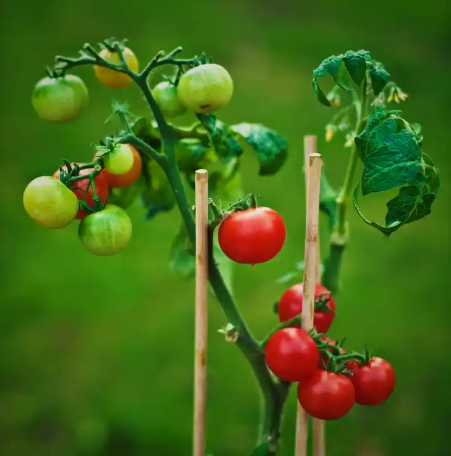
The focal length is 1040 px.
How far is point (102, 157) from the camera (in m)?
0.478
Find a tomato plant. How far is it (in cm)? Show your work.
Location: (242, 220)
Endpoints: (58, 58), (394, 372)
Size in the image = √((394 - 58)² + (372 - 58)²) = 460 px
Real size ≈ 22.0 cm
Depth = focal length × real size / size in the image = 1040 × 22.0 / 460 = 49.7 cm
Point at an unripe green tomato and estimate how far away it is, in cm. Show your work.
Location: (205, 88)
Endpoints: (178, 95), (232, 81)
Size in the image = √((232 - 178)² + (95 - 81)²) = 56 px
Real size ≈ 2.6 cm
Depth = focal length × real size / size in the image = 1040 × 2.6 / 56 = 48.3 cm
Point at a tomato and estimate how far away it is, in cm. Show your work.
Location: (252, 235)
Endpoints: (219, 242), (285, 228)
Size in the image = √((285 - 219)² + (242 - 228)²) = 67 px
Real size ≈ 3.1 cm
Depth = focal length × real size / size in the image = 1040 × 3.1 / 67 = 48.1 cm
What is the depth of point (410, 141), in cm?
46.8
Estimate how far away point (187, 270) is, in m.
0.554
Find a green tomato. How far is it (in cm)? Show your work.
Location: (59, 98)
Endpoints: (31, 104), (87, 92)
Size in the image = √((87 - 31)² + (104 - 92)²) = 57 px
Real size ≈ 2.8 cm
Depth = focal length × real size / size in the image = 1040 × 2.8 / 57 = 51.1 cm
